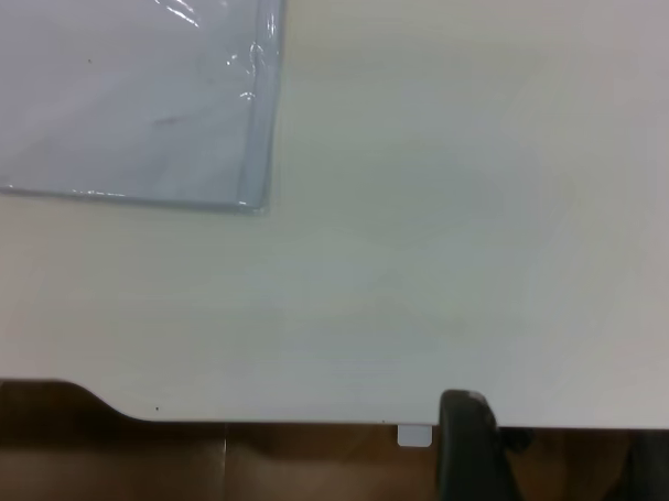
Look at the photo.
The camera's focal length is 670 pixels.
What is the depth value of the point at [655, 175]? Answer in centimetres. roughly 48.4cm
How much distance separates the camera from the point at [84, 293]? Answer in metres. roughly 0.454m
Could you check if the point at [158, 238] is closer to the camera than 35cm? no
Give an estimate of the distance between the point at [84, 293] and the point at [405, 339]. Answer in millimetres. roughly 219mm
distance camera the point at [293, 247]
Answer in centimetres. roughly 46.5cm
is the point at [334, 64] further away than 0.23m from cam yes
